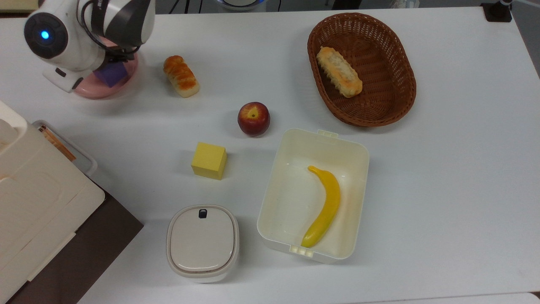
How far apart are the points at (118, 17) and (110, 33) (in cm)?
3.7
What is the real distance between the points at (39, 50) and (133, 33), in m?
0.15
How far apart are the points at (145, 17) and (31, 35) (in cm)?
18.0
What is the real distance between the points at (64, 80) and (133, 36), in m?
0.20
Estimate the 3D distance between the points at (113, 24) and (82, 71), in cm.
15.2
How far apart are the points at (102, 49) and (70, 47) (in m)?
0.14
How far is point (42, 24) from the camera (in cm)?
59.5
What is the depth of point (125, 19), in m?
0.64
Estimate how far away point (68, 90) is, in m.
0.76
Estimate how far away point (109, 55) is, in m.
0.83
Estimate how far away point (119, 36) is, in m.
0.66
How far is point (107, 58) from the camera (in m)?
0.82
